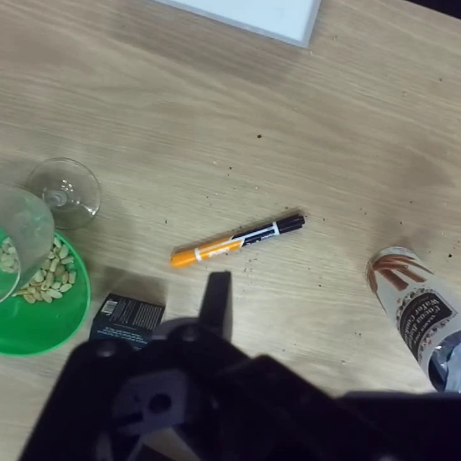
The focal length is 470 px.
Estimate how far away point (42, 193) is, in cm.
51.6
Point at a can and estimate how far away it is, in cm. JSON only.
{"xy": [458, 356], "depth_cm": 35.5}
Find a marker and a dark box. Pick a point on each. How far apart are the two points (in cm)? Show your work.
Marker: pixel (188, 257), depth ≈ 52.9 cm
Dark box: pixel (129, 317), depth ≈ 51.4 cm
Gap across the image ≈ 9.0 cm
Depth gap = 52.9 − 51.4 = 1.5 cm
Distance = √(gap across the image² + depth gap²) = √(9.0² + 1.5²) = 9.1 cm
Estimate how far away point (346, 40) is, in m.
0.49
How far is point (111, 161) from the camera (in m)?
0.51
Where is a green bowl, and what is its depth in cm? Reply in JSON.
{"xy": [15, 328], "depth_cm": 52.0}
